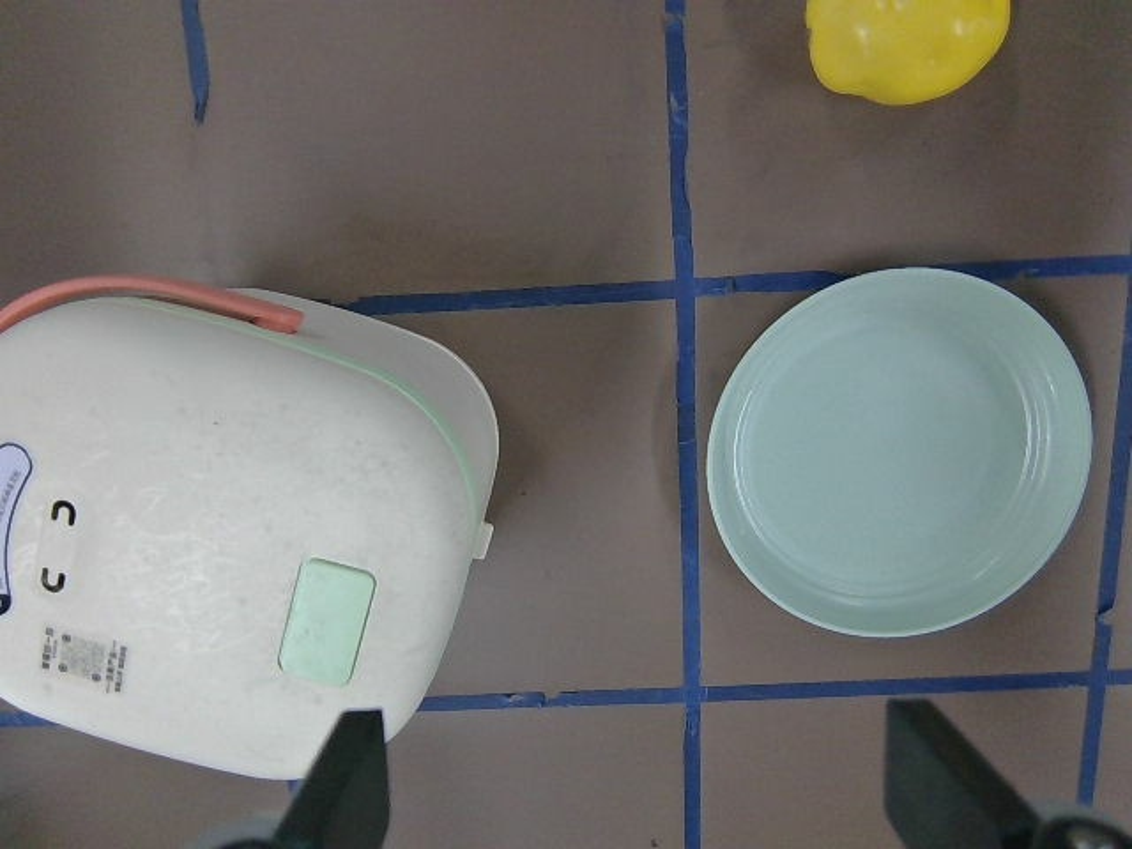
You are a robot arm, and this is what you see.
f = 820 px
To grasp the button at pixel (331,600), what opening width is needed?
roughly 2.6 cm
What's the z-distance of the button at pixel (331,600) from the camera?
roughly 27.9 cm
